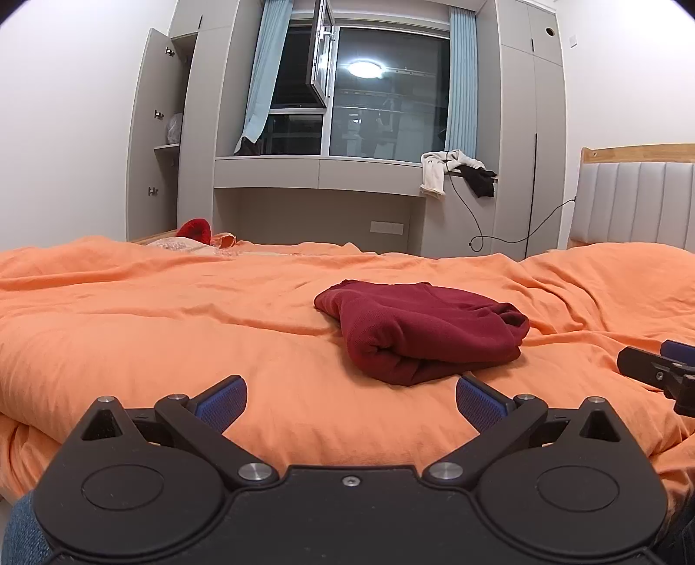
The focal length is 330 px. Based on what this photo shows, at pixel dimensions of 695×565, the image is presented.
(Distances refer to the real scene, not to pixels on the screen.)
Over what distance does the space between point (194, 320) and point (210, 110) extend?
200.6 centimetres

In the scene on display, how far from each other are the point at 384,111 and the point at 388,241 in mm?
1195

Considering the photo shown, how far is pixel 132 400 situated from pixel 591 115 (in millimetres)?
2446

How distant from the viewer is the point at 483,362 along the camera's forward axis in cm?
30.7

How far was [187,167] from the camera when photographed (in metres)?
1.820

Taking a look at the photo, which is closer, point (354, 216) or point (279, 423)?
point (279, 423)

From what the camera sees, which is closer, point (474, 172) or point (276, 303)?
point (276, 303)

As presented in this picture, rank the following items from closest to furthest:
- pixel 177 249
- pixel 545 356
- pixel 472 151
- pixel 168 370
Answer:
1. pixel 168 370
2. pixel 545 356
3. pixel 177 249
4. pixel 472 151

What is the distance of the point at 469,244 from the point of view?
1.962m

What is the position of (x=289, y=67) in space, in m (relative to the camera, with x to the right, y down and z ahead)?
(-0.555, -1.937, 2.167)

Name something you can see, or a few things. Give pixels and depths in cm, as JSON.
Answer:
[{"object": "orange bedsheet", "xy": [174, 313], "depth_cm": 37.8}, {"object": "folded red garment", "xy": [419, 330], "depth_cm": 28.7}]

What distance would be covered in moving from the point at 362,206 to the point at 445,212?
73.6cm

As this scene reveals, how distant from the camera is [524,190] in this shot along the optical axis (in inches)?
73.66

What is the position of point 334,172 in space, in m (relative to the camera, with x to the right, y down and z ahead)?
(-0.126, -0.765, 1.868)

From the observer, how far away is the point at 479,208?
74.94 inches

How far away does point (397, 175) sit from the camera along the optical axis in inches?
73.49

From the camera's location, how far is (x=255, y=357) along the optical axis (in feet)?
0.946

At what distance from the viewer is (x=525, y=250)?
6.464ft
